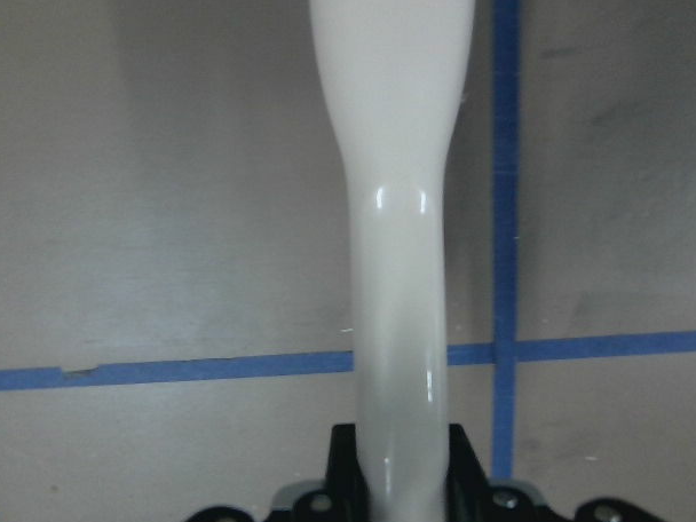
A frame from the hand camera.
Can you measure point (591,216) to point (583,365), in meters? 0.066 meters
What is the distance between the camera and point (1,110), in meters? 0.199 meters
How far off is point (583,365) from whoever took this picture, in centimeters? 23.0 centimeters
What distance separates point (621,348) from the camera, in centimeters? 22.8 centimeters
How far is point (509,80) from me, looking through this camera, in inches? 7.8 inches
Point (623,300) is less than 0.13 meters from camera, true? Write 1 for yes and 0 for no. 0
